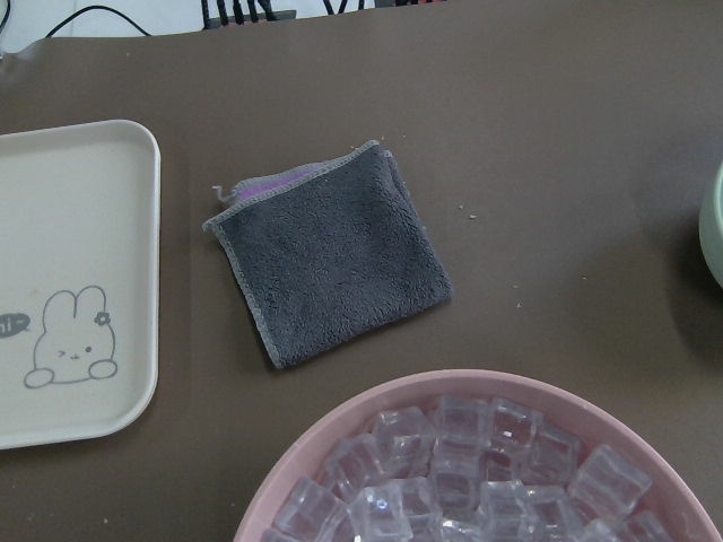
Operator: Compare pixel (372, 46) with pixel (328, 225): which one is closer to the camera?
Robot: pixel (328, 225)
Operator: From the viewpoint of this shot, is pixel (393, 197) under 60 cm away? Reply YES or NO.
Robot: YES
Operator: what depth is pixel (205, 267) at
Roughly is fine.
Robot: 35 cm
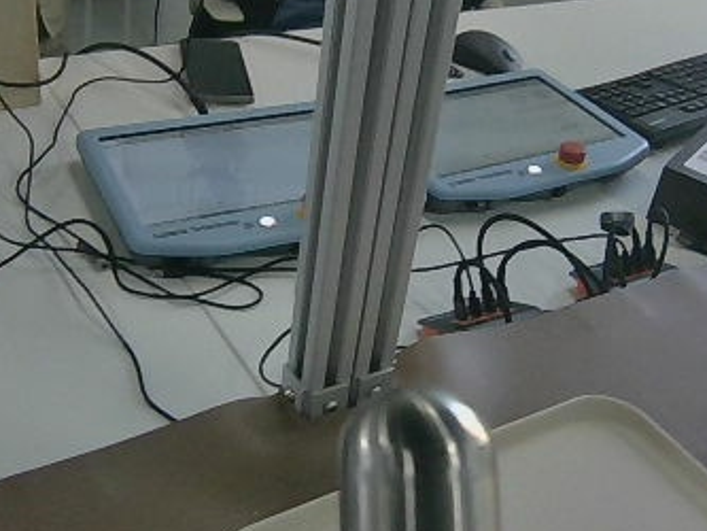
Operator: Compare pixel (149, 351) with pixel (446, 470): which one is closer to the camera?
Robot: pixel (446, 470)
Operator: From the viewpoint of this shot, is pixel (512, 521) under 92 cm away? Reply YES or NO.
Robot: YES
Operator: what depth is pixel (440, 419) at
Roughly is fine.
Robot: 14 cm
